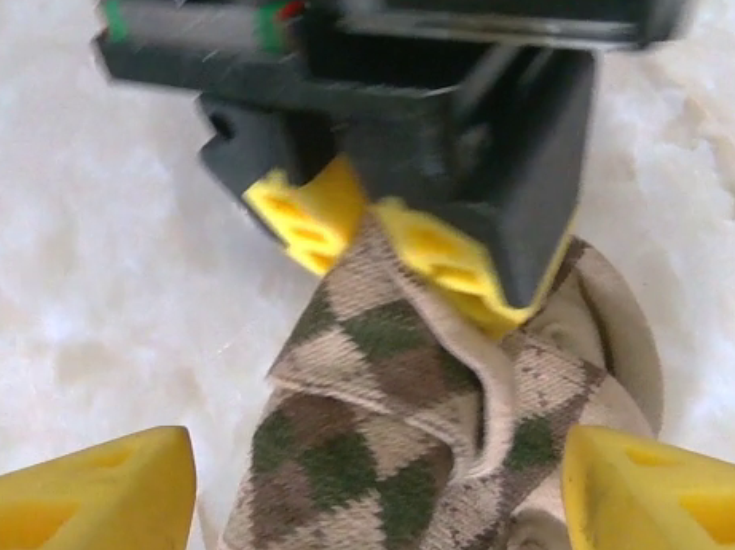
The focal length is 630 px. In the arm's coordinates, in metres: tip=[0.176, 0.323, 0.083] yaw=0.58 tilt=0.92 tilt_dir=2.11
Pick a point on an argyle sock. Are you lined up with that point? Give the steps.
Argyle sock: pixel (399, 455)
Going straight down, the gripper lands at: (370, 475)
Error right in the image ≈ 0.006 m
Error up in the image ≈ 0.003 m
Image right, in the arm's axes = (cos(yaw), sin(yaw)) = (cos(0.58), sin(0.58)) = (0.836, 0.548)
Image up, in the arm's axes = (-sin(yaw), cos(yaw)) = (-0.548, 0.836)
Move = error right × image right + error up × image up = 0.006 × (0.836, 0.548) + 0.003 × (-0.548, 0.836) = (0.003, 0.006) m
New position = tip + move = (0.176, 0.323) + (0.003, 0.006) = (0.179, 0.329) m
Length of the move = √(0.003² + 0.006²) = 0.007 m
Lined up (within 0.02 m)? 0.007 < 0.02, so yes
